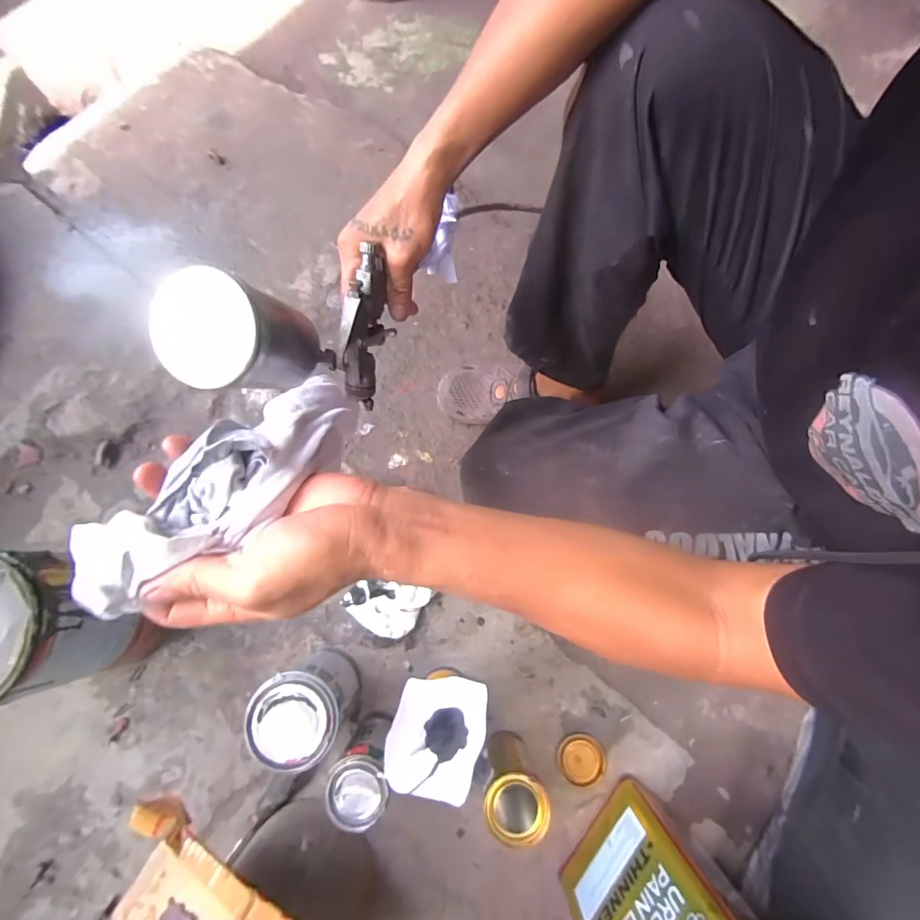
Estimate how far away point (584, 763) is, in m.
0.585
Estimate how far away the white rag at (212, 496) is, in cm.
24.9
